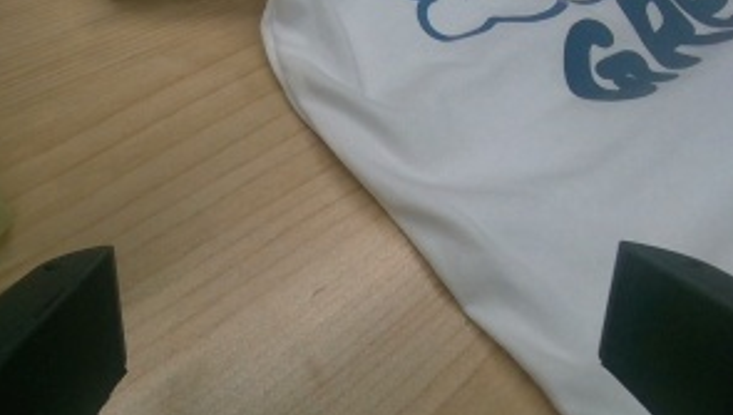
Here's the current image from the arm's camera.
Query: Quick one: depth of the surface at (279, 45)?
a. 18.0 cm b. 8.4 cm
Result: a
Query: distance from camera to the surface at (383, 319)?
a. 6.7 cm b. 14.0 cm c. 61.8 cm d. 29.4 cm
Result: b
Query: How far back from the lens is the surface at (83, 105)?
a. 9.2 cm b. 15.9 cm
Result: b
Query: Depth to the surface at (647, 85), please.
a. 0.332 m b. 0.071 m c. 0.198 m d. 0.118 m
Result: c
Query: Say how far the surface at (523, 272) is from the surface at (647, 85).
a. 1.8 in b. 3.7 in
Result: b
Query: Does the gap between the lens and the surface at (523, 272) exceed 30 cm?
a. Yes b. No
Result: b
